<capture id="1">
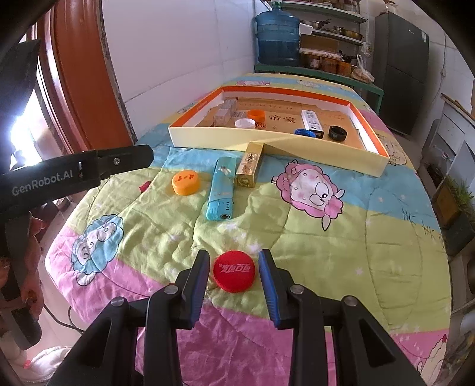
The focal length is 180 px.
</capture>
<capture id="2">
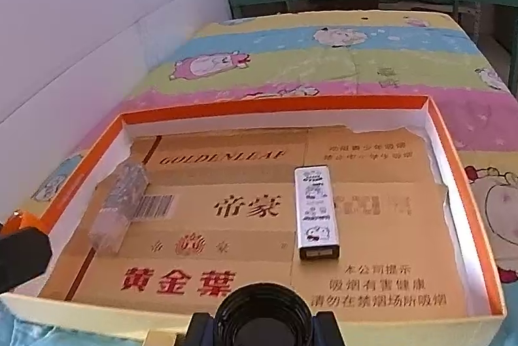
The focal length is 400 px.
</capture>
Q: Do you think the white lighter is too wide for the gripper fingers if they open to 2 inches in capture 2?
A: no
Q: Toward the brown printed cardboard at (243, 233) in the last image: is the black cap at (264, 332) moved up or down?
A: up
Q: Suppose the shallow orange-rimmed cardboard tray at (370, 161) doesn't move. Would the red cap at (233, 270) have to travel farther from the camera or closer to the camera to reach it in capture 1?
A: farther
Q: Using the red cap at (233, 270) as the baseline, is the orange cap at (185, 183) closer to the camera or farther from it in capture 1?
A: farther
